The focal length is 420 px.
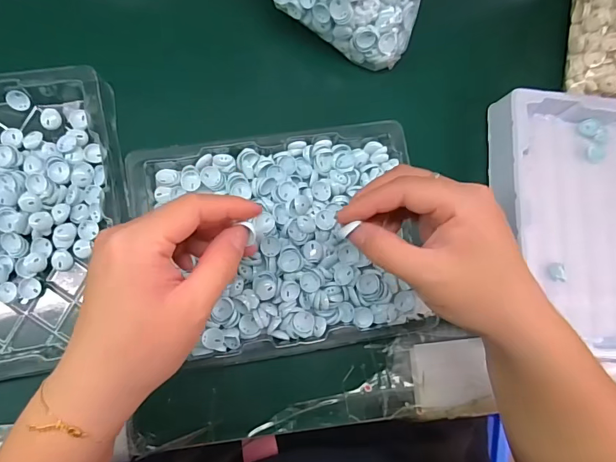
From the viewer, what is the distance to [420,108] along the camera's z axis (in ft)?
1.432

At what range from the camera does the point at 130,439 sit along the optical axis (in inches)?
11.96

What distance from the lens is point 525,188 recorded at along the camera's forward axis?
1.174 feet

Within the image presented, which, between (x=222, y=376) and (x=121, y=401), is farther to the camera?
(x=222, y=376)

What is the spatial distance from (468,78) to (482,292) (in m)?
0.285

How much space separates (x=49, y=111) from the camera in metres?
0.331

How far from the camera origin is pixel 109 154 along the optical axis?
1.066 feet

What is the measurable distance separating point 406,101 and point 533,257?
19.9 cm

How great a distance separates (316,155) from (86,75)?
18.8 centimetres

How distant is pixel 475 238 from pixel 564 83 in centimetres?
27.5

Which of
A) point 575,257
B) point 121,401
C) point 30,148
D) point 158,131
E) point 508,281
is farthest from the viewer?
point 158,131

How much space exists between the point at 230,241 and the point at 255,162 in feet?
0.367

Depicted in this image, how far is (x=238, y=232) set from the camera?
0.772 ft

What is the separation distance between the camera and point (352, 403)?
0.332 m

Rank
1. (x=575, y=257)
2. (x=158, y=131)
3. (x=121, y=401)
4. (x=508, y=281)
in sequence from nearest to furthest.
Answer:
1. (x=121, y=401)
2. (x=508, y=281)
3. (x=575, y=257)
4. (x=158, y=131)

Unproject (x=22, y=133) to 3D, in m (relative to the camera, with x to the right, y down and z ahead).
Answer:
(-0.223, -0.075, 0.321)

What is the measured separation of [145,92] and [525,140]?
1.170 ft

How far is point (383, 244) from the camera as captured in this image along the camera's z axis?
245 mm

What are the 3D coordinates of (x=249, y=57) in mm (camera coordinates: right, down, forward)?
(-60, -176, 437)

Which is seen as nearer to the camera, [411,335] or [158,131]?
[411,335]

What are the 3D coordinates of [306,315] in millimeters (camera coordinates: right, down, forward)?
(-2, 64, 314)

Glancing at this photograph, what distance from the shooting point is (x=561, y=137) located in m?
0.392

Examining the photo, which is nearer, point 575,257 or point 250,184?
point 250,184
